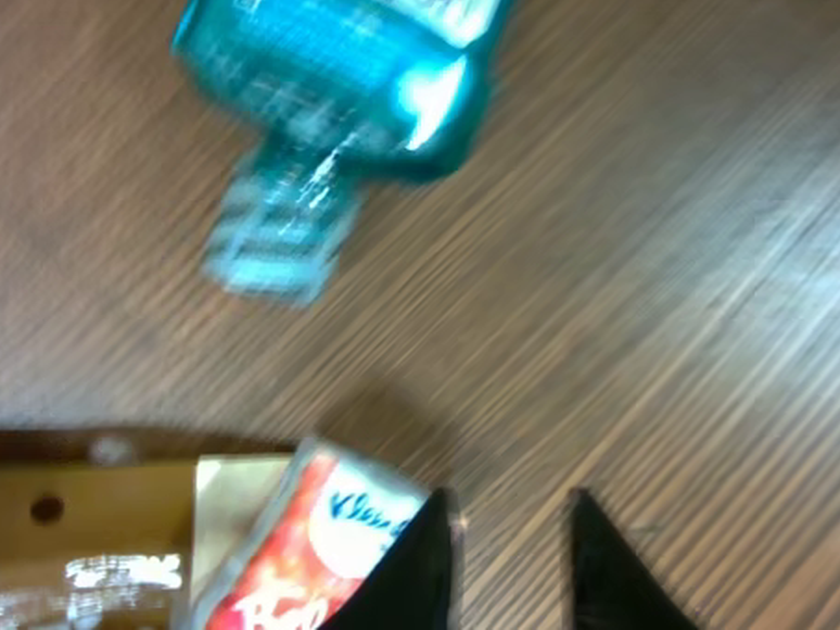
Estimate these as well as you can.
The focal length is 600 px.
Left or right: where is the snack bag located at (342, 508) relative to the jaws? left
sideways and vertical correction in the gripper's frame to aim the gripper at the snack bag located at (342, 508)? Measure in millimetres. 54 left, 68 down
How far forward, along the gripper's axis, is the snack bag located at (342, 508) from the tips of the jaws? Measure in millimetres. 71
